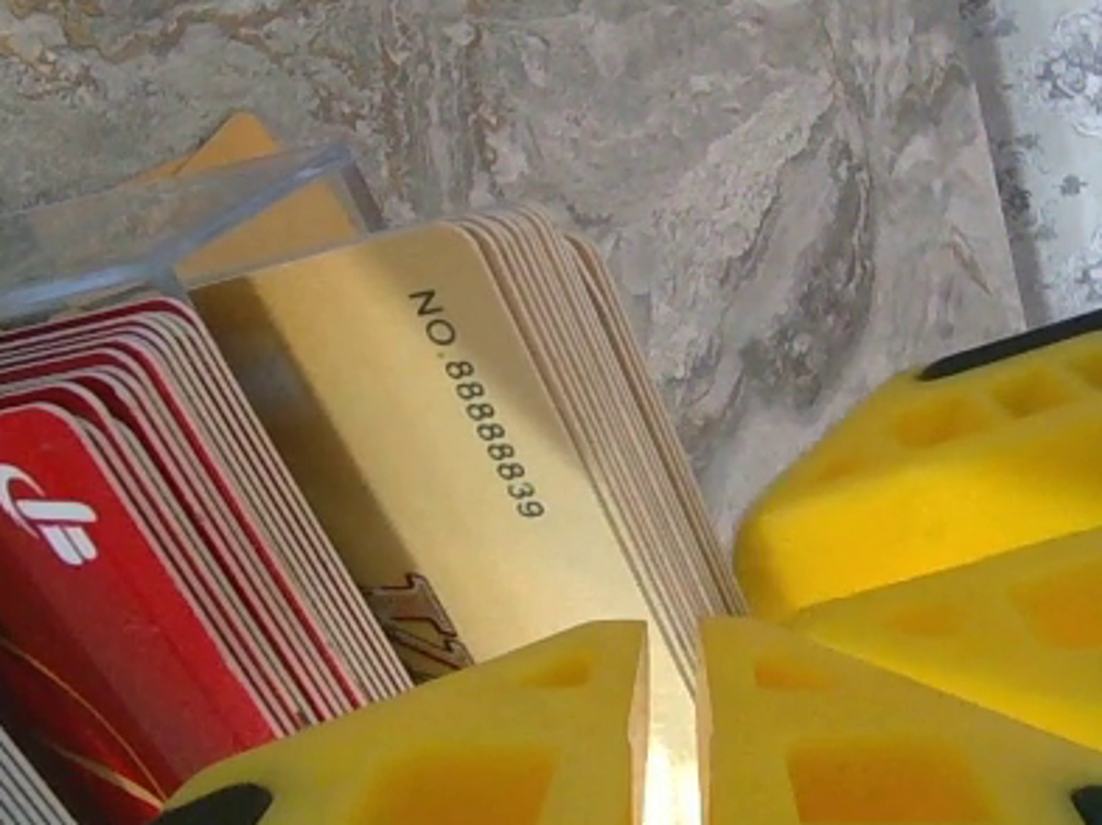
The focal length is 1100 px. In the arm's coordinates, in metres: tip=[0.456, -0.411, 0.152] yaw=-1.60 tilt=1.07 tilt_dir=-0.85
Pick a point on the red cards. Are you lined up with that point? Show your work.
Red cards: at (57, 545)
Spot straight below the gripper: (456, 648)
Gap right in the picture ≈ -0.034 m
Gap up in the picture ≈ 0.011 m
Picture right, in the arm's axes = (cos(yaw), sin(yaw)) = (cos(-1.60), sin(-1.60)) = (-0.029, -1.000)
Picture up, in the arm's axes = (-sin(yaw), cos(yaw)) = (1.000, -0.029)
Move = gap right × picture right + gap up × picture up = -0.034 × (-0.029, -1.000) + 0.011 × (1.000, -0.029) = (0.012, 0.034) m
New position = tip + move = (0.456, -0.411) + (0.012, 0.034) = (0.468, -0.377) m
Length of the move = √(0.012² + 0.034²) = 0.036 m
Lined up (within 0.02 m)? 0.036 ≥ 0.02, so no
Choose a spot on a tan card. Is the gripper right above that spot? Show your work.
Tan card: at (450, 461)
Spot straight below the gripper: (456, 648)
Gap right in the picture ≈ -0.008 m
Gap up in the picture ≈ 0.019 m
Picture right, in the arm's axes = (cos(yaw), sin(yaw)) = (cos(-1.60), sin(-1.60)) = (-0.029, -1.000)
Picture up, in the arm's axes = (-sin(yaw), cos(yaw)) = (1.000, -0.029)
Move = gap right × picture right + gap up × picture up = -0.008 × (-0.029, -1.000) + 0.019 × (1.000, -0.029) = (0.019, 0.007) m
New position = tip + move = (0.456, -0.411) + (0.019, 0.007) = (0.475, -0.404) m
Length of the move = √(0.019² + 0.007²) = 0.02025 m
Lined up (within 0.02 m)? 0.02025 ≥ 0.02, so no
